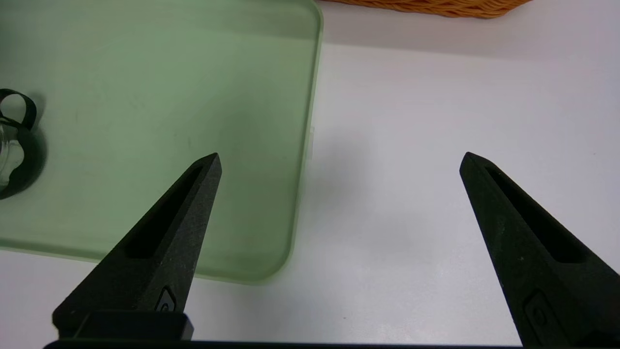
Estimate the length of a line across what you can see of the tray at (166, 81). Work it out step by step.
Actual size ≈ 24.4 cm
Edge pixels: (45, 141), (305, 141)
Size in pixels = 305 − 45 = 260 px
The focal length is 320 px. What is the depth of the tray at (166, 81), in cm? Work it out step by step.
Distance from the camera = focal length × actual size / size in pixels = 320 × 24.4 / 260 = 30.0 cm
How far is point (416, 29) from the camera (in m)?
0.304
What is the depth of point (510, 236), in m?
0.084
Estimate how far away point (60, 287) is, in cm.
26.5
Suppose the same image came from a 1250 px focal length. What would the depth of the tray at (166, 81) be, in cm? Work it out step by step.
Distance from the camera = focal length × actual size / size in pixels = 1250 × 24.4 / 260 = 117.3 cm
